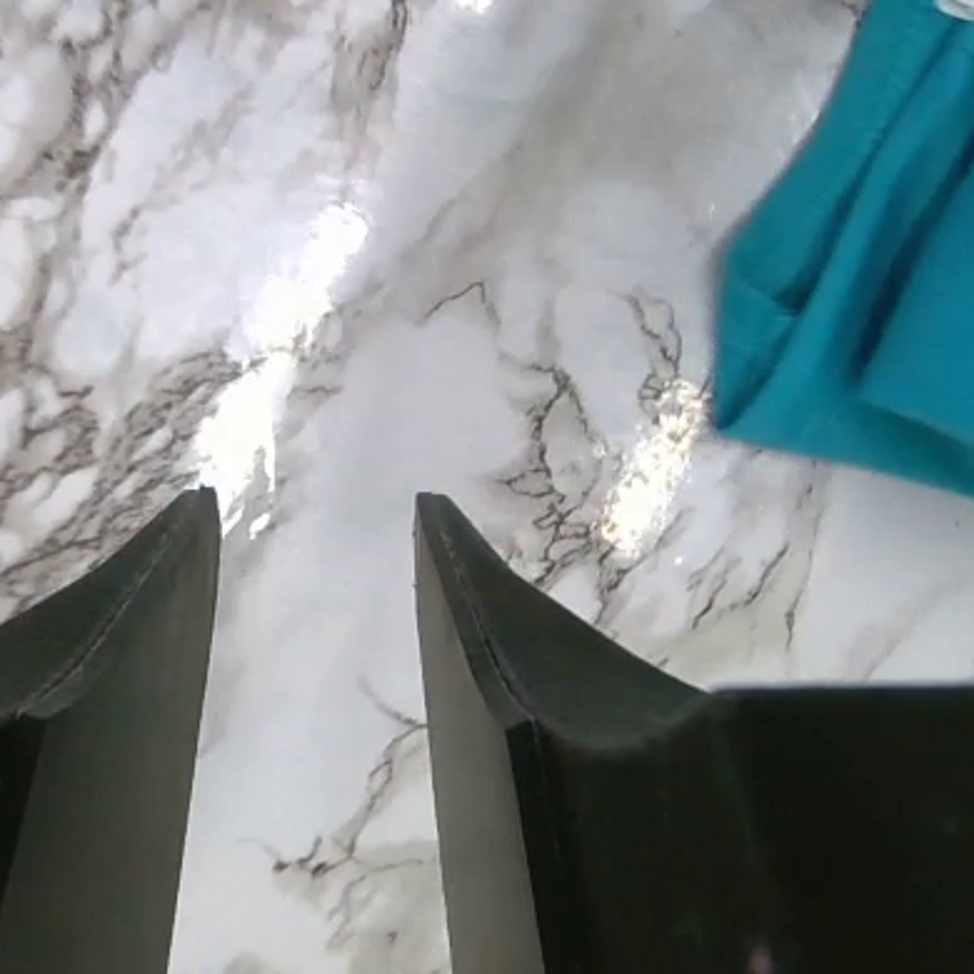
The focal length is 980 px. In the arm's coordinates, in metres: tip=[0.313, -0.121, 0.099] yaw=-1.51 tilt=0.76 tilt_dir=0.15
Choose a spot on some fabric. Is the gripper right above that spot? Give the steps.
Fabric: at (937, 305)
Going straight down, the gripper lands at: (365, 427)
Gap right in the image ≈ 0.118 m
Gap up in the image ≈ 0.031 m
Image right, in the arm's axes = (cos(yaw), sin(yaw)) = (cos(-1.51), sin(-1.51)) = (0.061, -0.998)
Image up, in the arm's axes = (-sin(yaw), cos(yaw)) = (0.998, 0.061)
Move = gap right × image right + gap up × image up = 0.118 × (0.061, -0.998) + 0.031 × (0.998, 0.061) = (0.038, -0.116) m
New position = tip + move = (0.313, -0.121) + (0.038, -0.116) = (0.351, -0.237) m
Distance to move = √(0.038² + (-0.116)²) = 0.122 m
Lined up (within 0.02 m)? 0.122 ≥ 0.02, so no
